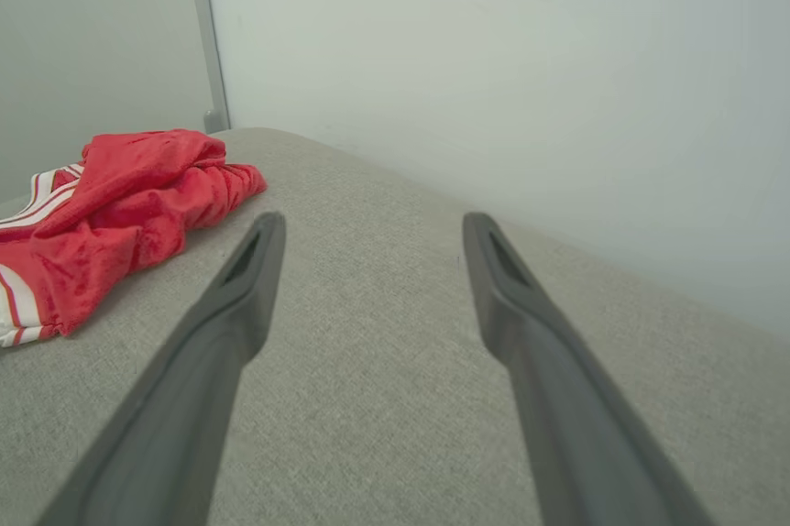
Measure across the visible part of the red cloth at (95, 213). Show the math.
Physical size ≈ 19.7 cm
Edge pixels: (1, 283), (203, 134)
Apparent size = √((203 - 1)² + (283 - 134)²) = 251 px
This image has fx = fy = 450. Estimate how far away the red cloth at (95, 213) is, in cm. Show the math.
Distance = focal length · physical size / apparent size = 450 · 19.7 / 251 = 35.3 cm
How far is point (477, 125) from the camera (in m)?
0.582
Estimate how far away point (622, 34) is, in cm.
43.4
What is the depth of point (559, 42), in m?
0.478
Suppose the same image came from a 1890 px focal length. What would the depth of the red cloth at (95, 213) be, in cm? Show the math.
Distance = focal length · physical size / apparent size = 1890 · 19.7 / 251 = 148.3 cm
